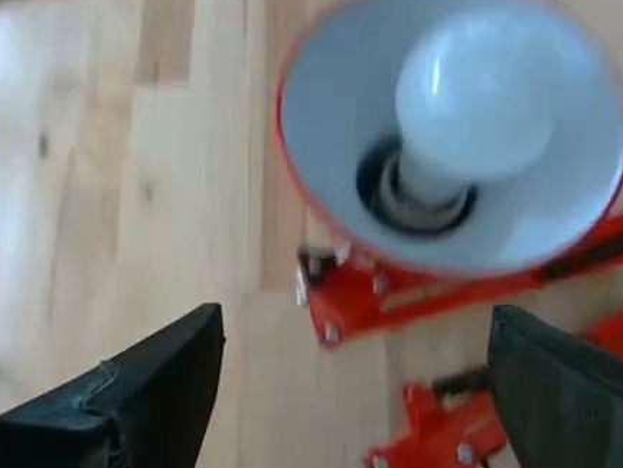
Can you tell if the spot at column 36, row 293 is closer to the camera than the lightbulb at column 470, row 93?
No

Tell me the distance from the viewpoint to the spot at column 242, row 335. A rough figure will do.
29 cm

Could you check if the spot at column 159, row 25 is closer to the camera than 22 cm?
No

Estimate the distance between the camera and the spot at column 414, row 413. A rough figure will do.
23 cm

Looking at this photo, would you say the spot at column 518, row 65 is nearer to the camera than the spot at column 240, row 322?
Yes

depth from camera for the spot at column 519, row 397
A rough figure will do.
9 cm

I want to know how far the lightbulb at column 470, row 93 is from the spot at column 36, row 293. A rough figure will do.
30 cm

